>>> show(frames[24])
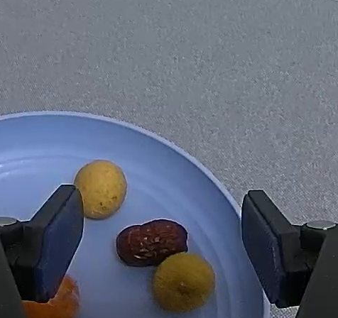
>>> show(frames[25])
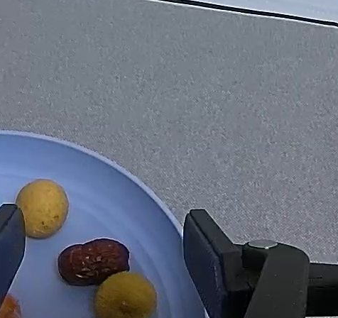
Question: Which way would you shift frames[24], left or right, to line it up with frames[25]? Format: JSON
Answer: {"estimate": "left"}

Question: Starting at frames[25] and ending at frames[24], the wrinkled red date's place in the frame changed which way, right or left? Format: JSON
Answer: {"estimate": "right"}

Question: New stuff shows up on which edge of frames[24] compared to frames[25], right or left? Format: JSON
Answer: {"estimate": "left"}

